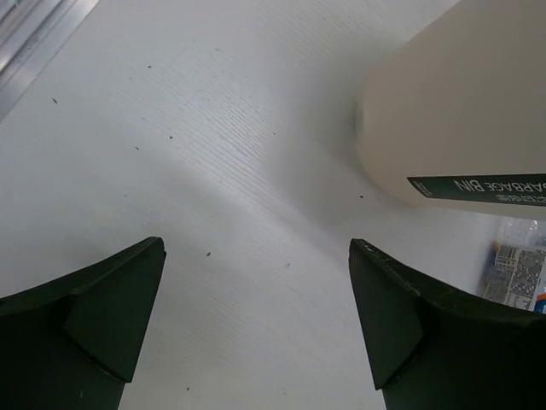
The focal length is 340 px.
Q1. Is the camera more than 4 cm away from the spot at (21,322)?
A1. Yes

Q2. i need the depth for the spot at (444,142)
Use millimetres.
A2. Depth: 215 mm.

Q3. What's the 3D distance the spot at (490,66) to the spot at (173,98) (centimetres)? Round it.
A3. Just about 22 cm.

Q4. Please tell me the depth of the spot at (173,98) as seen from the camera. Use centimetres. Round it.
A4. Depth: 28 cm.

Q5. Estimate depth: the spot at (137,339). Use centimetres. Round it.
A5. 12 cm from the camera.

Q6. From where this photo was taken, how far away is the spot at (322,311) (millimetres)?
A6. Maybe 324 mm.

